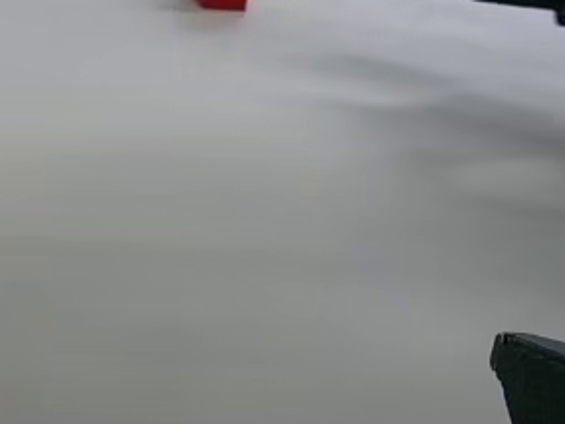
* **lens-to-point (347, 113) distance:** 39.9 cm.
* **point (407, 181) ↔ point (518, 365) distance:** 25.1 cm.
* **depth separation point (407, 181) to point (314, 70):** 9.4 cm.
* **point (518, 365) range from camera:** 10.1 cm.
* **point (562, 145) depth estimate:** 41.6 cm.
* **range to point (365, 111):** 40.6 cm.
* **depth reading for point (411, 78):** 46.0 cm.
